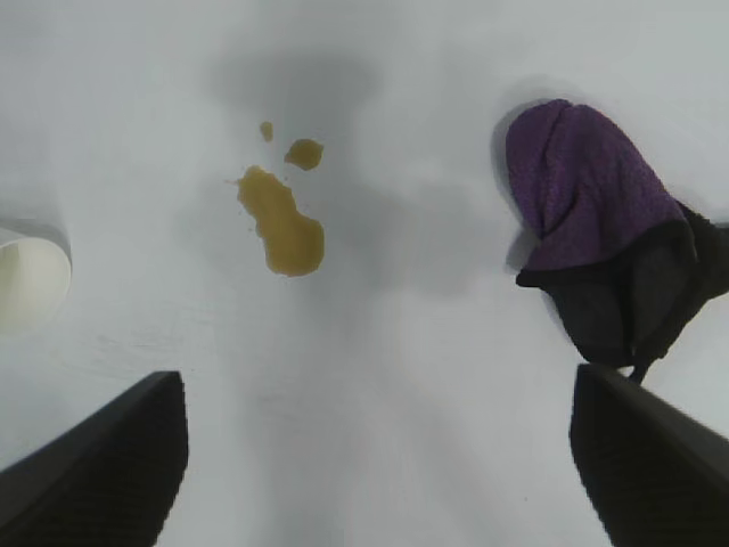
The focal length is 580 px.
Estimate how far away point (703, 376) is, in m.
0.271
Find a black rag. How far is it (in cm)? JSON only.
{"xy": [609, 244], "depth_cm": 25.4}
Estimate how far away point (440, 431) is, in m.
0.312
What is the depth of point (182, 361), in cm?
37.0
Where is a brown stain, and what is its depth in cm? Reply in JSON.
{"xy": [281, 222], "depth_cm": 35.0}
